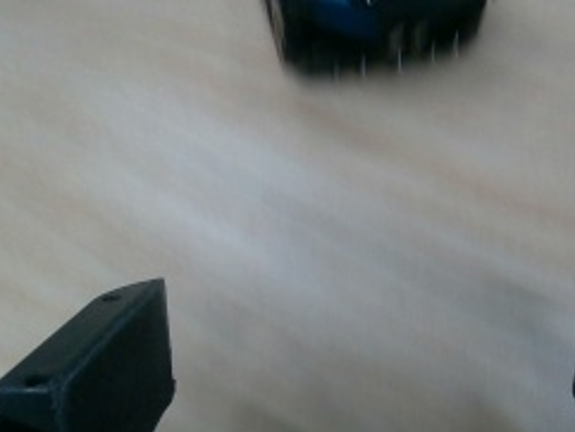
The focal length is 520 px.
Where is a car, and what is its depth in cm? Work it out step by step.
Location: (330, 32)
Opposite edges: (275, 36), (471, 36)
Size in pixels = 471 - 275 = 196 px
Actual size ≈ 6.8 cm
Distance = focal length * actual size / size in pixels = 520 * 6.8 / 196 = 18.0 cm
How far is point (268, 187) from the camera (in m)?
0.156
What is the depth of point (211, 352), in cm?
13.3
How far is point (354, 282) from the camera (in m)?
0.140
